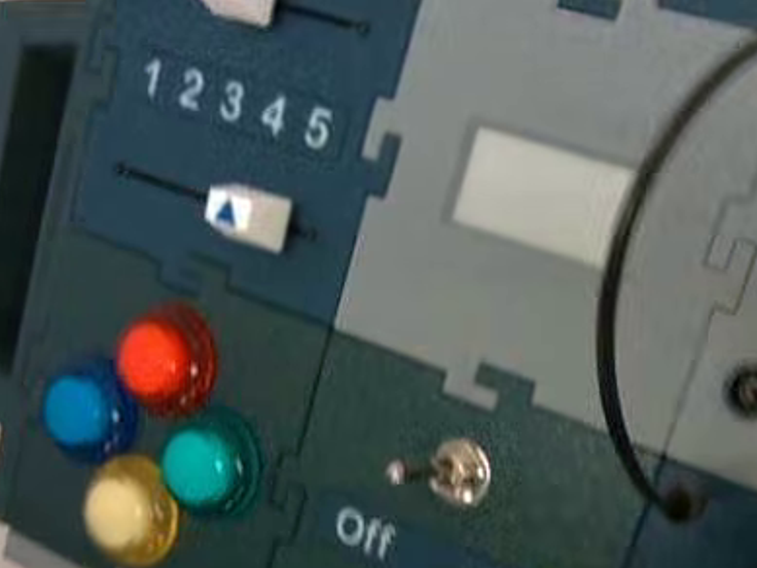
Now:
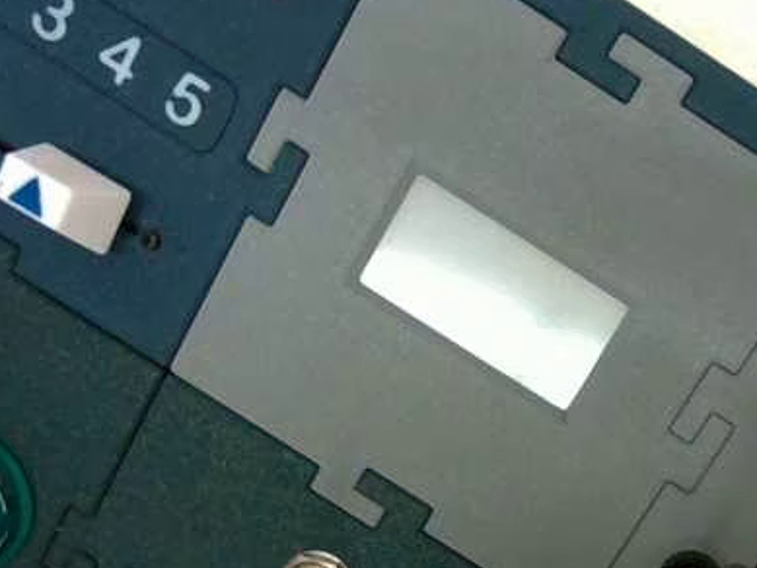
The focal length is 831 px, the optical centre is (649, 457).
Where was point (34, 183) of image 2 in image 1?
[228, 203]
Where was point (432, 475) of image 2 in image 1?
[528, 355]
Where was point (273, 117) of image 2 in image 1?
[374, 120]
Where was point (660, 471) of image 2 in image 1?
[706, 301]
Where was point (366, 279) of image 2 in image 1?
[457, 215]
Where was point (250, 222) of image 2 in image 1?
[370, 199]
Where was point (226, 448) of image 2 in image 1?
[380, 375]
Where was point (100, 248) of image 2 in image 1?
[276, 247]
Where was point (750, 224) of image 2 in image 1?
[730, 77]
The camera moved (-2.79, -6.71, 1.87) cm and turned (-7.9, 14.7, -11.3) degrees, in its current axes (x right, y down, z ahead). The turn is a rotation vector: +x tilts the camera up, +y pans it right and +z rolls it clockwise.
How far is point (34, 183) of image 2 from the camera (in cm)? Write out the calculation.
Match in image 1: (228, 203)
Lens distortion: too large to triangulate
Depth by eye: about 14.8 cm
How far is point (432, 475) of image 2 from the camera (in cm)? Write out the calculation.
Match in image 1: (528, 355)
Lens distortion: small
Without the rotation = (528, 355) rotated by (7.9, -14.7, 11.3) degrees = (328, 177)
Parallax in y = 177 - 475 = -298 px
Pixels from centre = 177 - 457 = -280 px
Depth = (focal length * move down - pixels from centre * move ahead) / parallax = (831 * (-6.71) - (-280) * 1.87) / (-298) = (-5576.01 - (-523.6)) / (-298) = -5052.41 / (-298) = 17.0 cm
